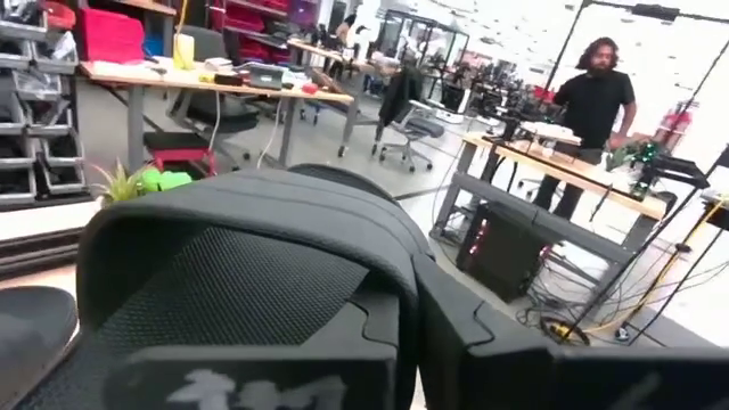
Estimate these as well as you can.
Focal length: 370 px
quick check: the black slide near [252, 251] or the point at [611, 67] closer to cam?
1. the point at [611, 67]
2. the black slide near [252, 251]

2

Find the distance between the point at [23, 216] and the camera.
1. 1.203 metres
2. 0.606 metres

2

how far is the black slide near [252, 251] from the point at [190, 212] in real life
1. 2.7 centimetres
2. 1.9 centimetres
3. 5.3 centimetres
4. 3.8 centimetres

3

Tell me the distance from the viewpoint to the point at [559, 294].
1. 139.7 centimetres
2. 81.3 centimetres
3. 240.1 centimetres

3

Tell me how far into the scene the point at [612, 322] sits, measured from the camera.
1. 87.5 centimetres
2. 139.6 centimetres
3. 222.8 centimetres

3

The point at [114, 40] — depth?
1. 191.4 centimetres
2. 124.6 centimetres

1

